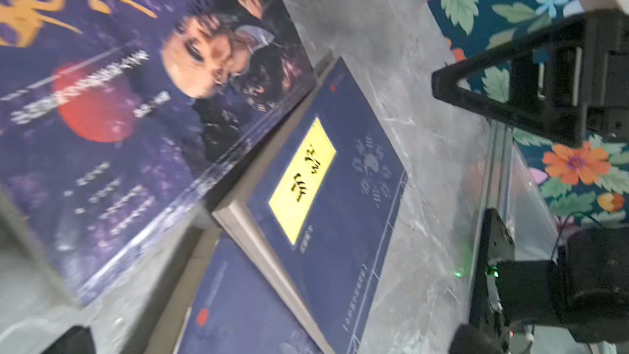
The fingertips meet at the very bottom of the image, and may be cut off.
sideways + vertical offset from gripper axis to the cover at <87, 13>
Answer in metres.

In the tool frame, pointing the fingers straight at the cover at <87, 13> calls for a shift of 0.081 metres left and 0.059 metres up.

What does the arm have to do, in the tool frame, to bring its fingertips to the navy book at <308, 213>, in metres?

The gripper should go 0.024 metres right, 0.058 metres down and 0.127 metres forward.

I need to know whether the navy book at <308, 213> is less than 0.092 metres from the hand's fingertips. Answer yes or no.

no

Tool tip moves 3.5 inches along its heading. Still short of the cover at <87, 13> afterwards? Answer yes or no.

yes

